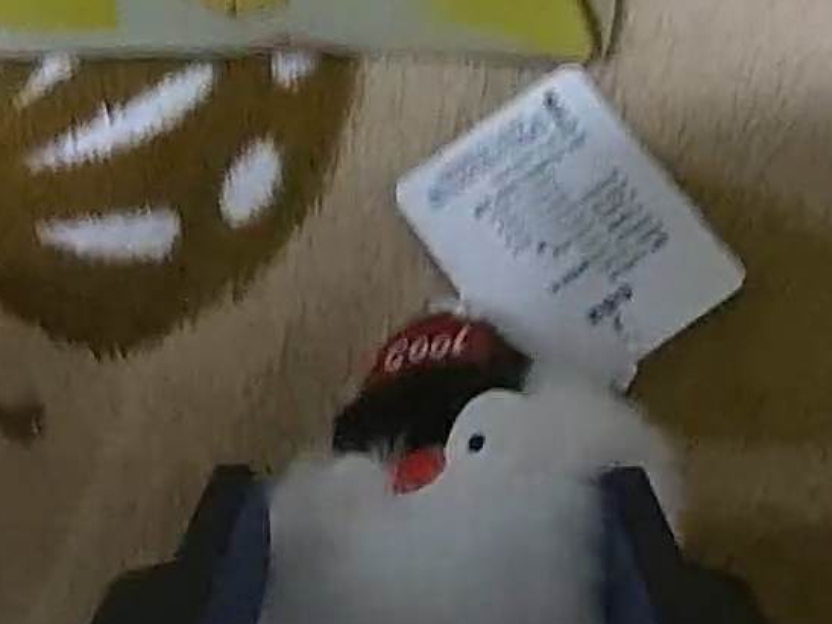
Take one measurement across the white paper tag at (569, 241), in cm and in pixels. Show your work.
True span ≈ 4.9 cm
Opposite edges: (475, 128), (656, 346)
Span in pixels = √((656 − 475)² + (346 − 128)²) = 283 px
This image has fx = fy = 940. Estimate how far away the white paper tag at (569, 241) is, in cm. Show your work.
Distance from the camera = focal length × true span ÷ span in pixels = 940 × 4.9 ÷ 283 = 16.3 cm
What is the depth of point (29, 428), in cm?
19.0
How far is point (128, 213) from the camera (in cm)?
19.8
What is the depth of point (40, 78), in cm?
22.3
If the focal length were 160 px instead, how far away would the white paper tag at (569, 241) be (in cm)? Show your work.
Distance from the camera = focal length × true span ÷ span in pixels = 160 × 4.9 ÷ 283 = 2.8 cm
